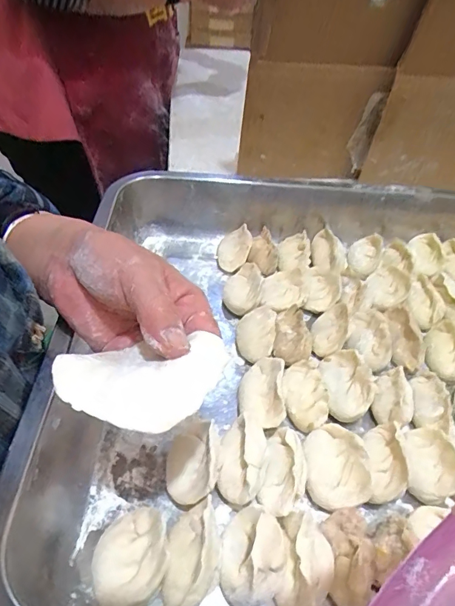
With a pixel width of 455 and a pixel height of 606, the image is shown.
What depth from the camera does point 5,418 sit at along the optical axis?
0.226 meters

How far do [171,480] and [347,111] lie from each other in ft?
1.635

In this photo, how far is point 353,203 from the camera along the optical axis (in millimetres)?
473

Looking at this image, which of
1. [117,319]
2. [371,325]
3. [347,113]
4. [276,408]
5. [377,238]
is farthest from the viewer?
[347,113]

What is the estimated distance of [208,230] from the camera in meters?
0.469

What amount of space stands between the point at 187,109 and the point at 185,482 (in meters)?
0.755

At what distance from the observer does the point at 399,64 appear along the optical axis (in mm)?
496

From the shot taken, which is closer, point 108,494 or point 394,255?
point 108,494

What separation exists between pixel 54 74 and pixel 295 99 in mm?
399

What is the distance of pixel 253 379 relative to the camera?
334 mm

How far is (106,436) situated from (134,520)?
0.230ft

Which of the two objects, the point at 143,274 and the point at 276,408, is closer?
the point at 143,274

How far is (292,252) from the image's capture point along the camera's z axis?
0.453 meters

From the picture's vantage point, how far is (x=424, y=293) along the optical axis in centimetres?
41.6

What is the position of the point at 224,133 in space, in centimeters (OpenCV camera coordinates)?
(-0.6, -28.7, 73.0)

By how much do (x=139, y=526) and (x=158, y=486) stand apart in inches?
1.42

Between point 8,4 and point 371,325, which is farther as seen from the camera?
point 8,4

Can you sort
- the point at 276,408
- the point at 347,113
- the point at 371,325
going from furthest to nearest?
the point at 347,113, the point at 371,325, the point at 276,408

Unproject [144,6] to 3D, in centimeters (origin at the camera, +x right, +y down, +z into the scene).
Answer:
(-13.5, -48.2, 70.2)

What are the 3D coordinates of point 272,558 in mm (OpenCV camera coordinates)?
(23, 133, 225)

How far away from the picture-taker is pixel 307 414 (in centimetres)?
31.3

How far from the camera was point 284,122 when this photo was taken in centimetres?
59.5

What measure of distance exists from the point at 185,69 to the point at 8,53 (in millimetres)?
479
